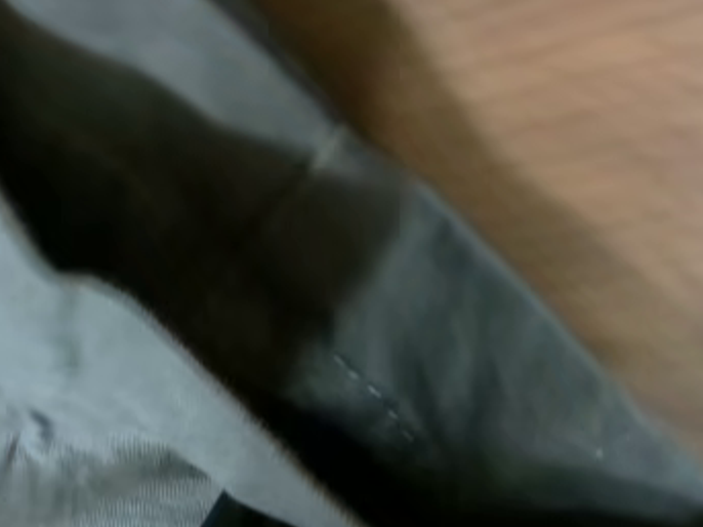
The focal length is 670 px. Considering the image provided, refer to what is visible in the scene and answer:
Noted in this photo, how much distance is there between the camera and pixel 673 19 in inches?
2.61

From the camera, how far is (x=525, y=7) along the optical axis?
0.227 ft

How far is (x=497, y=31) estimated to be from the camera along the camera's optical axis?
7.1 centimetres

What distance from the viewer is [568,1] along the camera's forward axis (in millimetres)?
68

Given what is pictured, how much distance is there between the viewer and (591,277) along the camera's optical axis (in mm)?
77

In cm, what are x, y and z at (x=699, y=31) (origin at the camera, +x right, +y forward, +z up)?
(3.2, 6.6, 2.1)

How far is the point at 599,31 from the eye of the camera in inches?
2.68

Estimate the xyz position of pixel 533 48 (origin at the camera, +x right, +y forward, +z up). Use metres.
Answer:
(0.018, 0.070, 0.022)

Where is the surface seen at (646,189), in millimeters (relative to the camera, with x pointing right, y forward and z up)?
(29, 72, 7)

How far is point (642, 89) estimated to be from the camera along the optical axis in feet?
0.225

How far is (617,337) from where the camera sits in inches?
3.13

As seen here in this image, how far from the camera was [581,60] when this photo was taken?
0.069 meters

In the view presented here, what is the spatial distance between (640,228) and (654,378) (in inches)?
0.71
